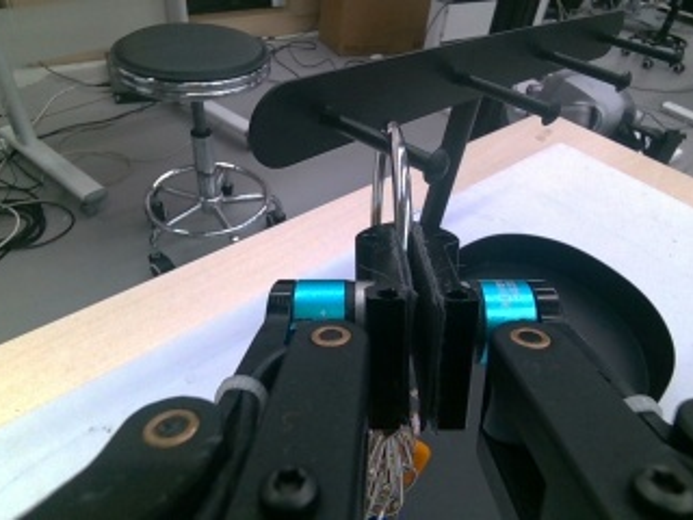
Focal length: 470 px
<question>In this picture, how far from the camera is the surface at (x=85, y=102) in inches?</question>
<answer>70.6</answer>
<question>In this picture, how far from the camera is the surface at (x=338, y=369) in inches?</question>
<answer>2.6</answer>
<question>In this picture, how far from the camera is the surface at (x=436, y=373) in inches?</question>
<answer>3.3</answer>
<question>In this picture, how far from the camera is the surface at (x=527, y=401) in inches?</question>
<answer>2.4</answer>
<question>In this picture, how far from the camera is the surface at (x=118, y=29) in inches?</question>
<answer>57.6</answer>
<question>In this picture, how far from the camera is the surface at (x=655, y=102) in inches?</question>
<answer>93.1</answer>
